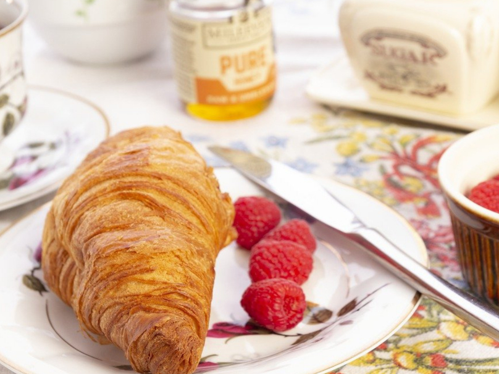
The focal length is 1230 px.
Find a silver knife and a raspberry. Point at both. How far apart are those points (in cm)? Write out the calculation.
Silver knife: at (389, 252), depth ~ 52.8 cm
Raspberry: at (275, 303), depth ~ 51.0 cm
Gap across the image ~ 5.3 cm
Depth gap = 52.8 - 51.0 = 1.8 cm
Straight-line distance = sqrt(gap across the image**2 + depth gap**2) = sqrt(5.3**2 + 1.8**2) = 5.6 cm
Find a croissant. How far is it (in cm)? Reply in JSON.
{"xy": [140, 247], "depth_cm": 47.9}
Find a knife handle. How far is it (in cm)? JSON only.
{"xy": [460, 300], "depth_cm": 50.0}
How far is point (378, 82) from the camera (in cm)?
69.6
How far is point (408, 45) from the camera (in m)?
0.660
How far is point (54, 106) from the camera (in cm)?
71.8
